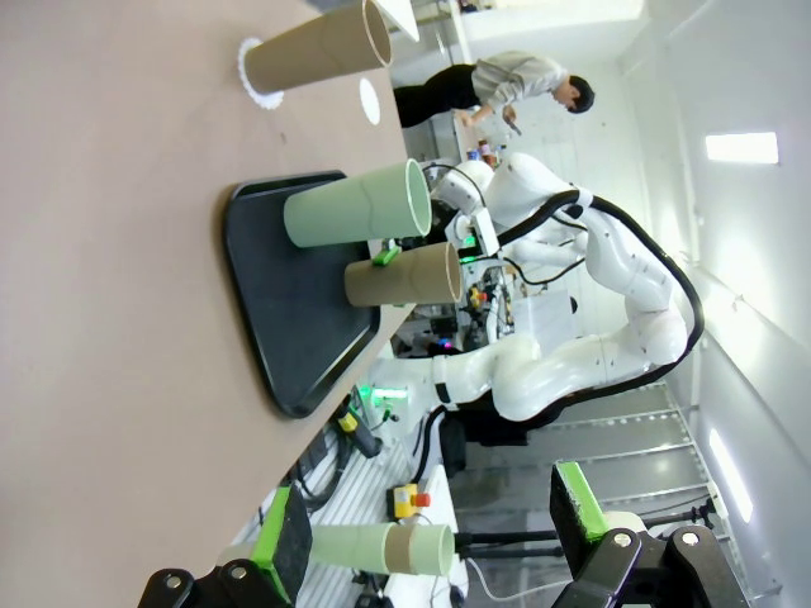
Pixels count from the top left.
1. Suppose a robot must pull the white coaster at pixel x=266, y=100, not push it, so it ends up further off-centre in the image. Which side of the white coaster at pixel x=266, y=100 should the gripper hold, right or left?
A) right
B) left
B)
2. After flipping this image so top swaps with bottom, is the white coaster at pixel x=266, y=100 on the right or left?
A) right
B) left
B)
